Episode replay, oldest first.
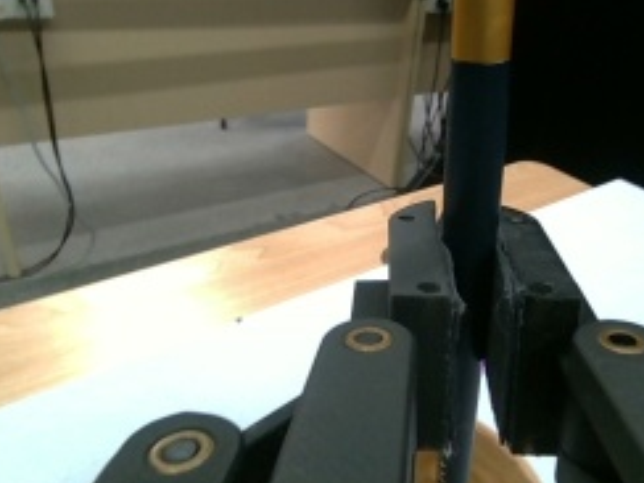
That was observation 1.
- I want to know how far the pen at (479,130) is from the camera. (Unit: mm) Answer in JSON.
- {"estimate_mm": 84}
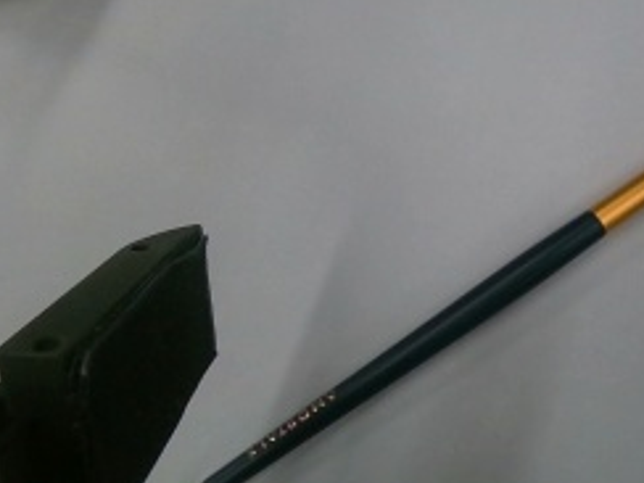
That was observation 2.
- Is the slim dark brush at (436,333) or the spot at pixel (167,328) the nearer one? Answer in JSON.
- {"estimate": "spot at pixel (167,328)"}
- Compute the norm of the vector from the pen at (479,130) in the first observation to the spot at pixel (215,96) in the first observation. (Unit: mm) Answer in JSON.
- {"estimate_mm": 1525}
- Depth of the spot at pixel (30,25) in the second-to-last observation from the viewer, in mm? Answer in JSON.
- {"estimate_mm": 1253}
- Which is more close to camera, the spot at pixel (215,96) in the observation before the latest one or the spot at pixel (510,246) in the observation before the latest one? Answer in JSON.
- {"estimate": "spot at pixel (510,246) in the observation before the latest one"}
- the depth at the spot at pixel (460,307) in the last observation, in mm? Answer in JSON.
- {"estimate_mm": 130}
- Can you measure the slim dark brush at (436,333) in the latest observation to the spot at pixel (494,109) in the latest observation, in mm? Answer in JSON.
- {"estimate_mm": 62}
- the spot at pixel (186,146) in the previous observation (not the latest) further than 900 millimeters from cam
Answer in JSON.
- {"estimate": true}
